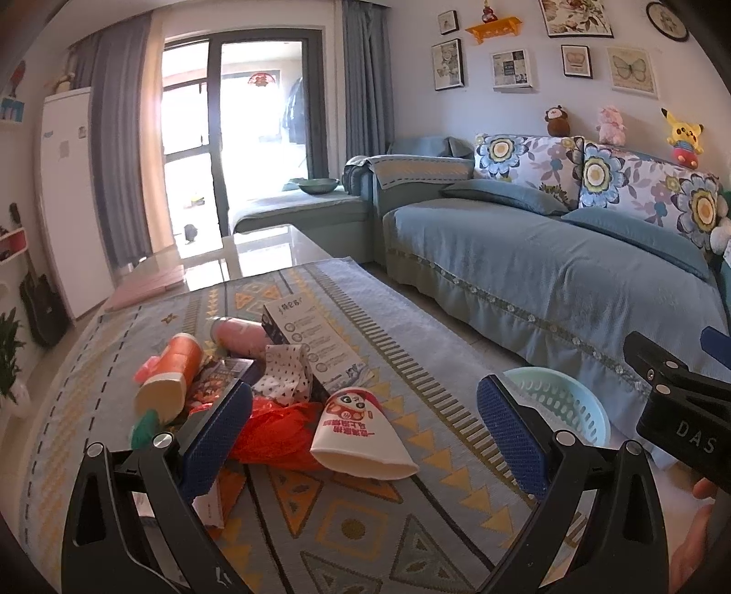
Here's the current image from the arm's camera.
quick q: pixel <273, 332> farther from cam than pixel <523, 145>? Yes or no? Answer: No.
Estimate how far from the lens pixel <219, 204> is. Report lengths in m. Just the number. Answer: 2.14
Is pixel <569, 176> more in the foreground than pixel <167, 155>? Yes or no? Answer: Yes.
